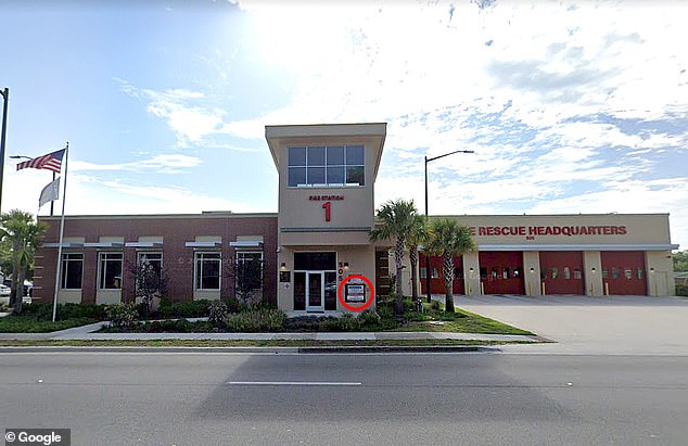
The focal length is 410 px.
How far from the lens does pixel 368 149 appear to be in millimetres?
20297

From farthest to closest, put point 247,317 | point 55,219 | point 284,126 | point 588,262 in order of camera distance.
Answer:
point 588,262 → point 55,219 → point 284,126 → point 247,317

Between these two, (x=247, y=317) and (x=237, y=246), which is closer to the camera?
(x=247, y=317)

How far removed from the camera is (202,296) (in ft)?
71.7

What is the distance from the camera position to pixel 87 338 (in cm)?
1370

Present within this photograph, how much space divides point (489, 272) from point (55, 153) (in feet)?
101

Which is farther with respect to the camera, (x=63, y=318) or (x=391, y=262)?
(x=391, y=262)

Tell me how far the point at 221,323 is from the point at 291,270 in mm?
4869

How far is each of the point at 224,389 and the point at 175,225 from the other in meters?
16.9

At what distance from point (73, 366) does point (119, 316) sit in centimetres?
651

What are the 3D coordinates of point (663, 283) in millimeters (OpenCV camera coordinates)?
(26273, 4996, 33969)

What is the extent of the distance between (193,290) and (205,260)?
165cm

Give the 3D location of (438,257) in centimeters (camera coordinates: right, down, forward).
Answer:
(817, 299, 3553)

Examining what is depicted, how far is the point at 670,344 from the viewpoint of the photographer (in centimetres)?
1306

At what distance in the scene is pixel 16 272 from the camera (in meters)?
21.3

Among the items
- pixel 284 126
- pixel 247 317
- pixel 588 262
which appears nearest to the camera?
pixel 247 317

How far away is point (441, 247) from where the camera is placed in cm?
2112

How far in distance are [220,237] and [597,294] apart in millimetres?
30222

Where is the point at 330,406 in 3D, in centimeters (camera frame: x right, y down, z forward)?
(-21, 290, 654)

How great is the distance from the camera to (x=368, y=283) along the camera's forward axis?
19.9 metres

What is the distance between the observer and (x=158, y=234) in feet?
74.0

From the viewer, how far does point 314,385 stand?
308 inches

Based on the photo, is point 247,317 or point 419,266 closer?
point 247,317
